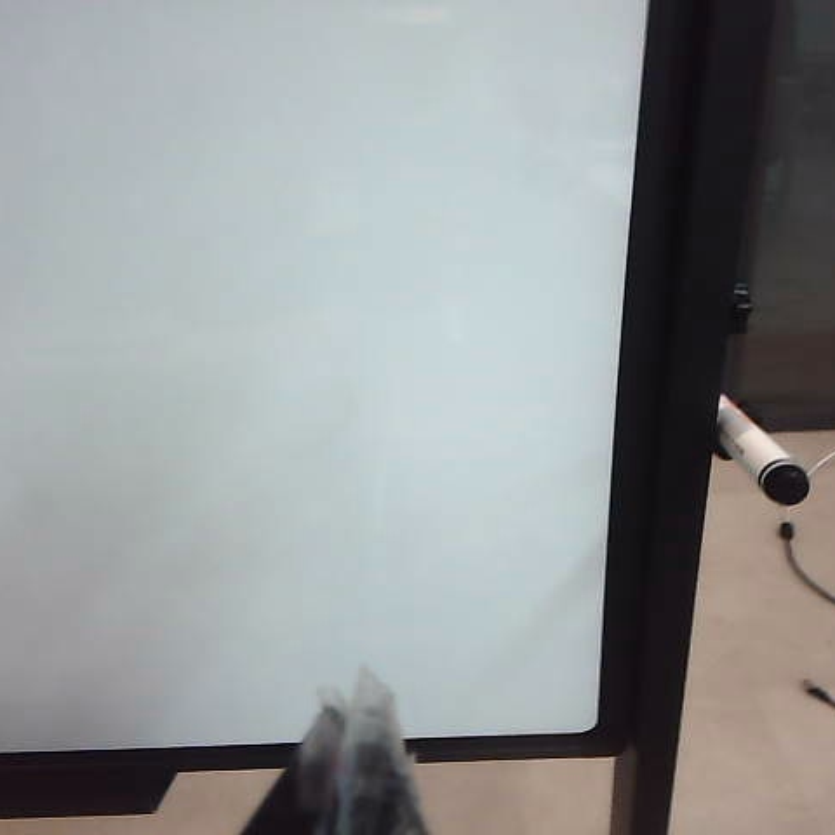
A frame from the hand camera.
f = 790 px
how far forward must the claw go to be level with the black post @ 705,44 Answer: That'd be 8.6 inches.
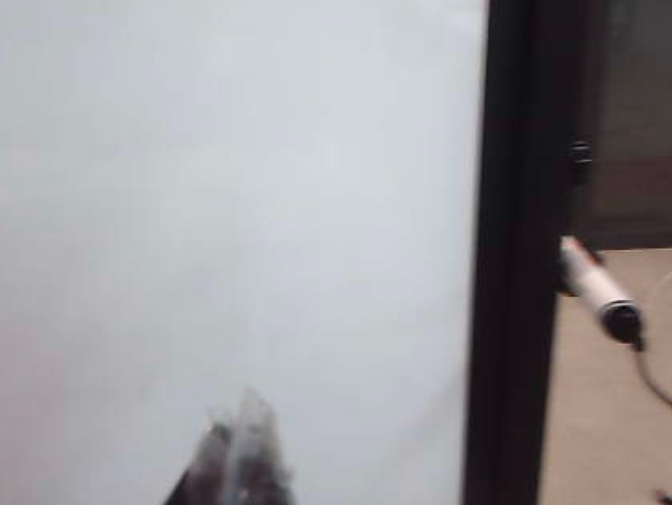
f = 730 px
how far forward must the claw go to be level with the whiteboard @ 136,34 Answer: That'd be 8.6 inches.
